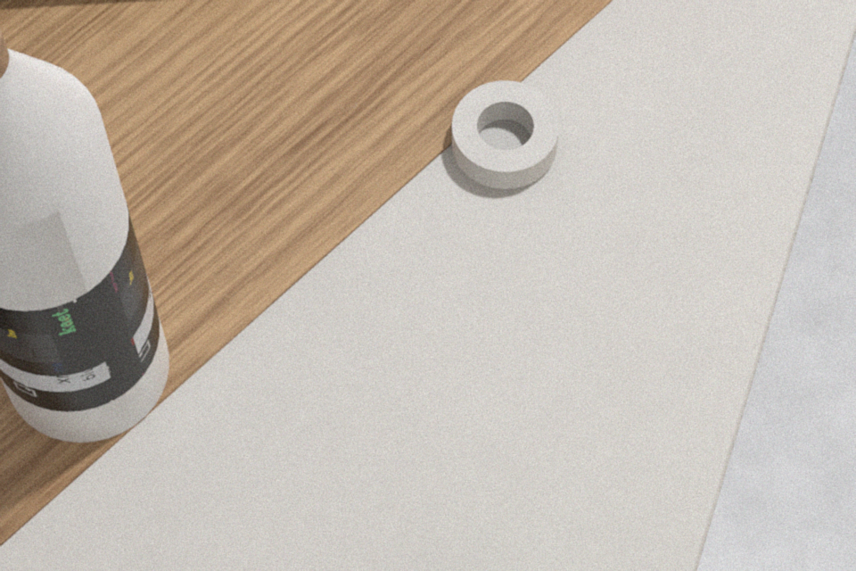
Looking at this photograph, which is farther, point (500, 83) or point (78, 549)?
point (500, 83)

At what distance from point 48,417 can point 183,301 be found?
0.348 ft

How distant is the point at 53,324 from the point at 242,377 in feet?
0.539

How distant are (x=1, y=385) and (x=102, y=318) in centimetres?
14.6

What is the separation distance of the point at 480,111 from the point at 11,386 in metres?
0.304

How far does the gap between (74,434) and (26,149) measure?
0.828ft

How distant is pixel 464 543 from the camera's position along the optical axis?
1.049 m

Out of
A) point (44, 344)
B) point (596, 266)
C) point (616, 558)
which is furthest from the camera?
point (596, 266)

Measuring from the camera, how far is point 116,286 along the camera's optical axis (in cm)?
96.1

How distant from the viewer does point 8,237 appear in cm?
87.5

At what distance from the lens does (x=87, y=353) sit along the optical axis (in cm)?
98.8

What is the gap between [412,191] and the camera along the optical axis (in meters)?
1.146

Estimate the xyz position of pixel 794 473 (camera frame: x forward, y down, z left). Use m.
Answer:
(1.916, 0.177, -0.344)

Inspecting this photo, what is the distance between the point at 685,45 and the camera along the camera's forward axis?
1189mm

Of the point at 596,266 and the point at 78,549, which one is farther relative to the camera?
the point at 596,266

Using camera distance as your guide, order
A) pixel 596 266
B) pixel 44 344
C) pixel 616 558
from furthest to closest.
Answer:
pixel 596 266, pixel 616 558, pixel 44 344

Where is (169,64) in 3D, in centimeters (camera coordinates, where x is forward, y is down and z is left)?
(118.3, -12.8, 15.0)

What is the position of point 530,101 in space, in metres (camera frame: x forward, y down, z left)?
(1.147, -0.104, -0.058)

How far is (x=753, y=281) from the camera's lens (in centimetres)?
111.7

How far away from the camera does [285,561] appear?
41.18 inches

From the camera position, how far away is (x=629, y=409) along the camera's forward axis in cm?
108.3

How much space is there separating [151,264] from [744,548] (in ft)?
3.007

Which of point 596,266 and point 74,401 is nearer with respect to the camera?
point 74,401
